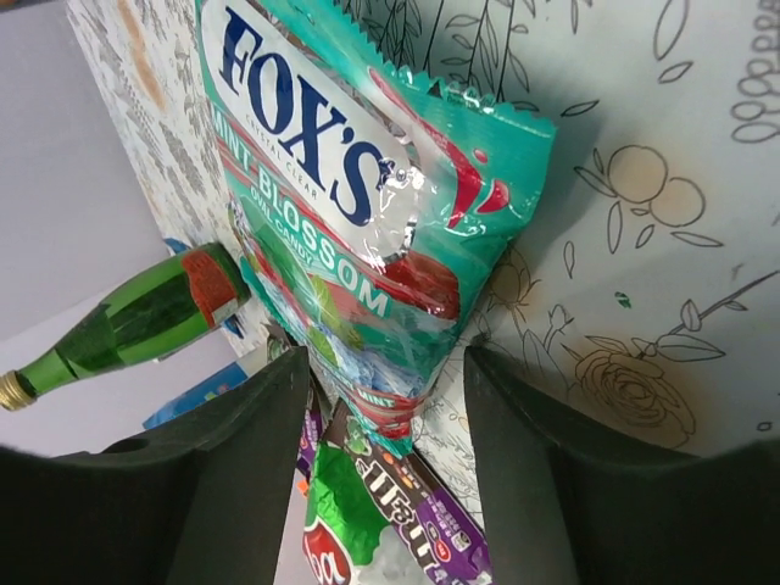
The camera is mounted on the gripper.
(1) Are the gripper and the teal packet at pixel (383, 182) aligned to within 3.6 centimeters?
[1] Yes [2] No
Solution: 2
